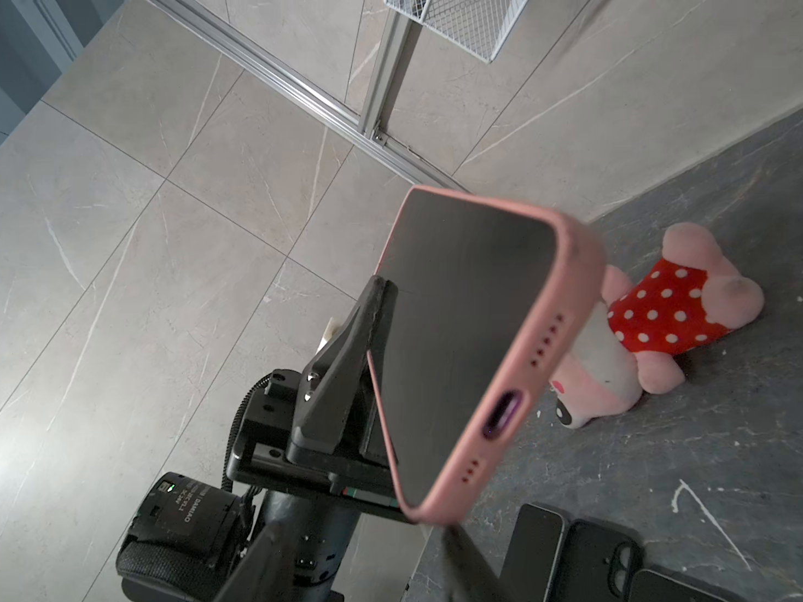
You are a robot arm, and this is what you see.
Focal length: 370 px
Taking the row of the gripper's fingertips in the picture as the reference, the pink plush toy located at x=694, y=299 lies above it.
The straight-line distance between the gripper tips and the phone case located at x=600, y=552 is 33.4 cm.
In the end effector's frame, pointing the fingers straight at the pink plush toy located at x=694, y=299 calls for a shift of 27.0 cm right and 2.8 cm down.
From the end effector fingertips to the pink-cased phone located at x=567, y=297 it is 7.3 cm.
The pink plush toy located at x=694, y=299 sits 30.5 cm from the camera.
